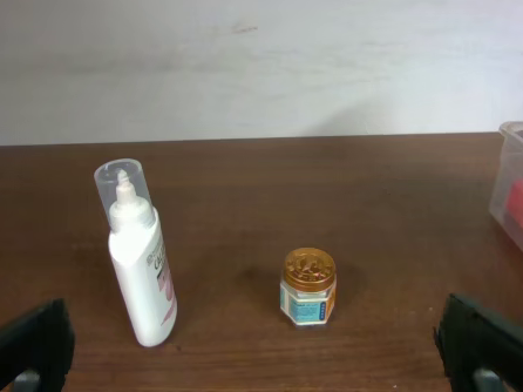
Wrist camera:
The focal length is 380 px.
To stop the bottle at column 136, row 243 from being pushed sideways into the jar, which side of the bottle at column 136, row 243 should a stopper go on, left or right, as the camera sees it?
Answer:
right
Would swinging the camera right bring the bottle at column 136, row 243 closer to the middle of the image?
Answer:
no
